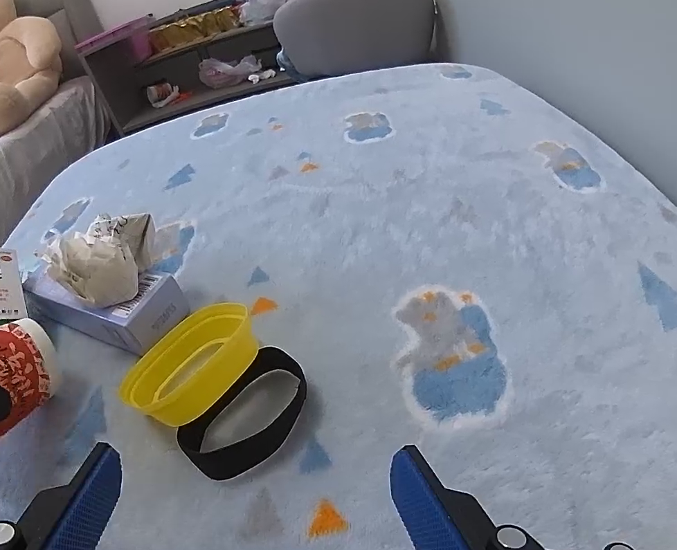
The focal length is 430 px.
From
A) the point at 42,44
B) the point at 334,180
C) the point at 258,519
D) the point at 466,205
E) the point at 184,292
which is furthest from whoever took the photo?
the point at 42,44

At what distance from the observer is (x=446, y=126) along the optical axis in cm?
40.1

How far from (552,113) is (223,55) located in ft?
4.47

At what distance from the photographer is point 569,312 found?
20.7 cm

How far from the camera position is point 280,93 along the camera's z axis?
1.903ft

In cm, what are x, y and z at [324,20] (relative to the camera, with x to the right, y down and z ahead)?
(-0.4, -54.1, 78.6)

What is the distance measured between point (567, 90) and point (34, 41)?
1653 mm

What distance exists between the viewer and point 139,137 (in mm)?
581

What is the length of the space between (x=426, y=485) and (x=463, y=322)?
0.13 metres

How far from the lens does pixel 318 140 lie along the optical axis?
418 millimetres

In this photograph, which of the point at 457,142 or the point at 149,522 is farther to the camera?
the point at 457,142

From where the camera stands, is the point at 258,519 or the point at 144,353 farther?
the point at 144,353

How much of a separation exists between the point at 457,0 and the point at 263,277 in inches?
30.42

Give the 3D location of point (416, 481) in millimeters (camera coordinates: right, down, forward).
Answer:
(21, 50, 95)

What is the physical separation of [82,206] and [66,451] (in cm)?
34.0

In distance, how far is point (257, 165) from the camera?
400mm

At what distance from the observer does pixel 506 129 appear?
1.262 ft

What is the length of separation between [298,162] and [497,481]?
12.45 inches

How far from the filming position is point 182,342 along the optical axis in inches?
8.71

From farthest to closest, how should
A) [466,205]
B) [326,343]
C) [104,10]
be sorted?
[104,10] → [466,205] → [326,343]

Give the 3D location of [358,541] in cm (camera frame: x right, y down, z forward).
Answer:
(1.1, 9.9, 13.8)

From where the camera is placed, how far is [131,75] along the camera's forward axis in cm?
134.2

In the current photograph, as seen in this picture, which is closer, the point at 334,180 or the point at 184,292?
the point at 184,292
